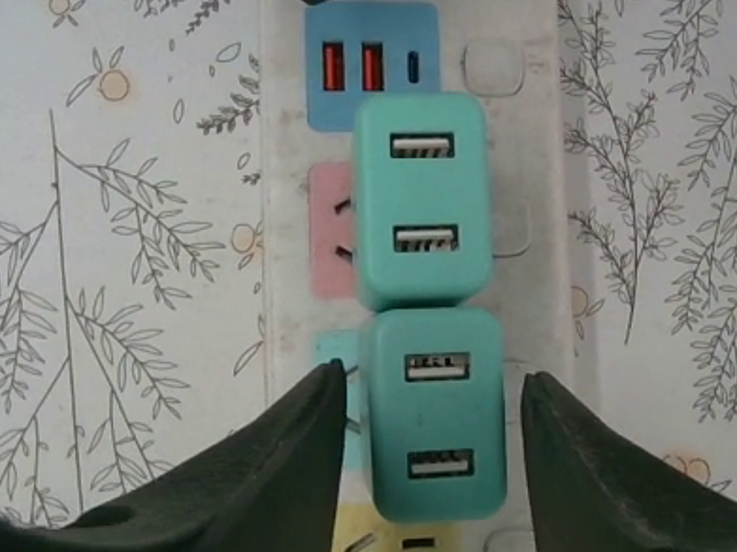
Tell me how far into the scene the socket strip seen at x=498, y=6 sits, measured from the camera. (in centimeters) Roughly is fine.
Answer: 19 centimeters.
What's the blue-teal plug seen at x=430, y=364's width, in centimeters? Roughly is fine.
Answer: 3 centimeters.
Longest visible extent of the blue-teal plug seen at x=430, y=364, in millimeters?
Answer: 39 millimeters.
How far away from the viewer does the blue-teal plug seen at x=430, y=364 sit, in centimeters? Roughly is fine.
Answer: 14 centimeters.
